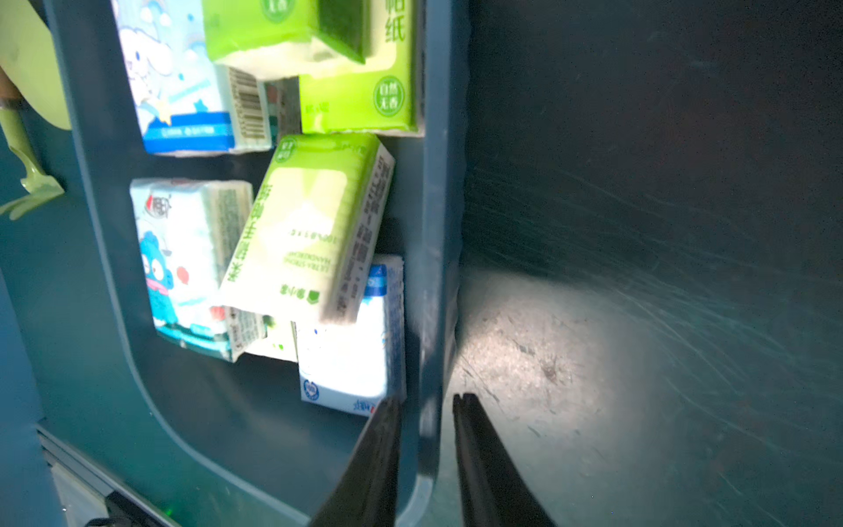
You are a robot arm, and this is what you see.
Prompt: Does the TCP fall short of the tucked-away green pack at (300, 264) after 64 millimeters along its heading? True or false?
Response: False

Prompt: Give me the side offset to the tucked-away green pack at (300, 264), measured from the fingertips. In mm, please. No need to be exact. Reply in plain English.
Response: For the tucked-away green pack at (300, 264): 43 millimeters left.

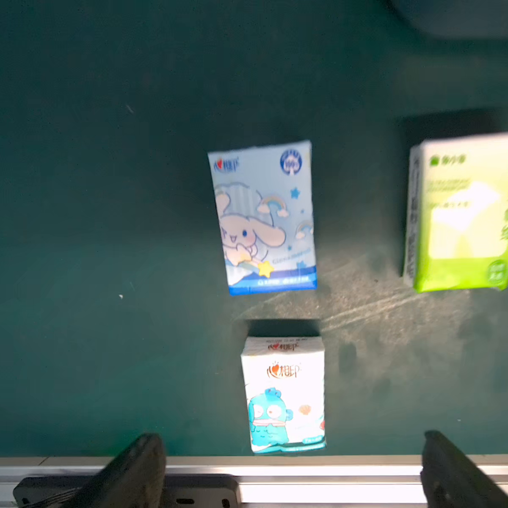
Prompt: Does the TCP fall short of the box at (468, 177) after 60 millimeters along its heading? True or false?
Response: True

Prompt: Give me the side offset to the box at (468, 177), measured from the fingertips. In mm, please. No need to be exact. Reply in plain English.
Response: For the box at (468, 177): 87 millimeters right.

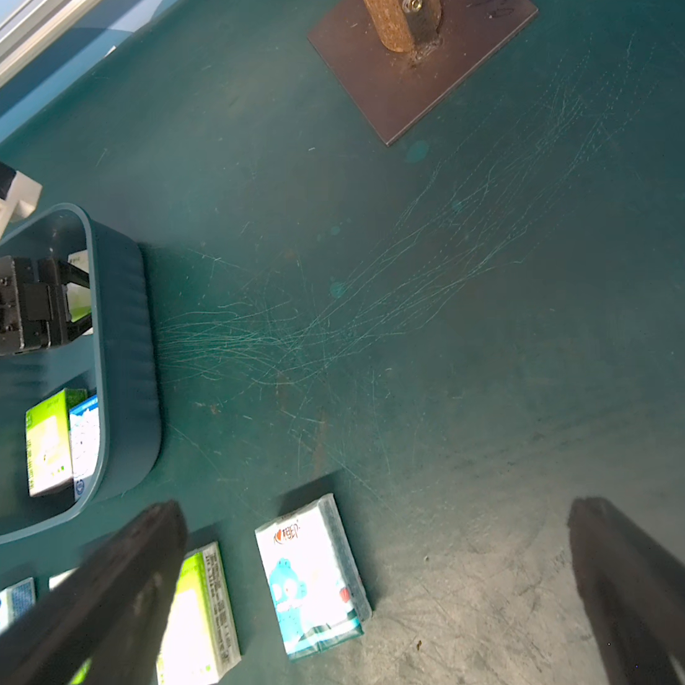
Prompt: Does the TCP fall short of the blue cartoon tissue pack at (320, 600) after 200 millimeters along its heading? True or false?
Response: False

Prompt: Give me the side offset to the blue cartoon tissue pack at (320, 600), measured from the fingertips. In mm, please. No need to be exact. Reply in plain English.
Response: For the blue cartoon tissue pack at (320, 600): 30 millimeters left.

